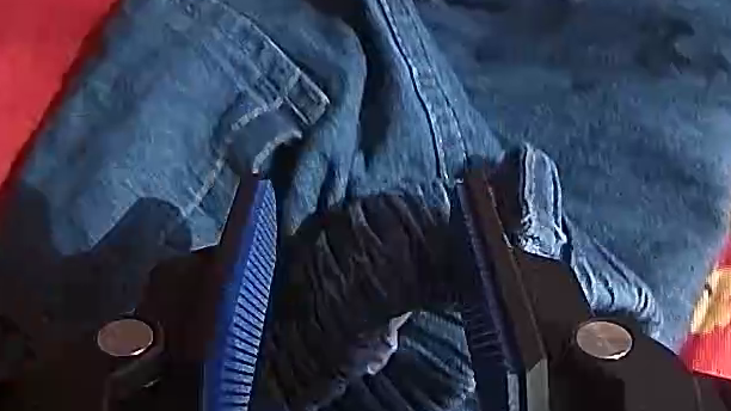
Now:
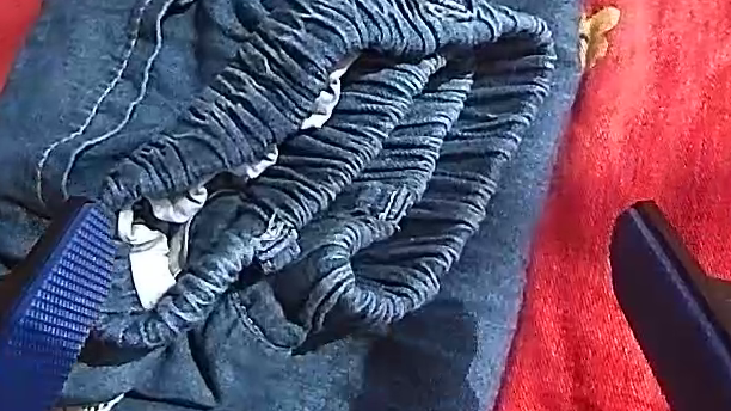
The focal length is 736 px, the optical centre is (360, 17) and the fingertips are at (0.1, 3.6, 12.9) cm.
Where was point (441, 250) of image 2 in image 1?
out of view
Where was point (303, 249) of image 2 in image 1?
out of view
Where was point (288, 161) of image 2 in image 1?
out of view
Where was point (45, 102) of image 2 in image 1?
[97, 198]
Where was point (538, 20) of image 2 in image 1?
[643, 294]
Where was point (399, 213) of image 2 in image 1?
out of view
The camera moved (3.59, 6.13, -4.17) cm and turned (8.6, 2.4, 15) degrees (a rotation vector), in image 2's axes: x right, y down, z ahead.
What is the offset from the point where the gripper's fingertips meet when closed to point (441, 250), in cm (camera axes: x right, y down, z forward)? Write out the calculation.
Same point in image 1: out of view, so can't triangulate
Estimated depth ~ 15.4 cm
Right of the camera ~ 1.8 cm
Down from the camera ~ 5.1 cm
From the fingertips = (right, down, depth) - fingertips = (1.8, 5.1, 15.4) - (0.1, 3.6, 12.9) = (1.7, 1.5, 2.5) cm
Between the fingers? no
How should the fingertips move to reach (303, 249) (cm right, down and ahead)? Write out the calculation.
Same point in image 1: out of view, so can't triangulate
Estimated depth ~ 14.6 cm
Right of the camera ~ -1.2 cm
Down from the camera ~ 4.8 cm
From the fingertips = (right, down, depth) - fingertips = (-1.2, 4.8, 14.6) - (0.1, 3.6, 12.9) = (-1.3, 1.2, 1.7) cm
Between the fingers? maybe
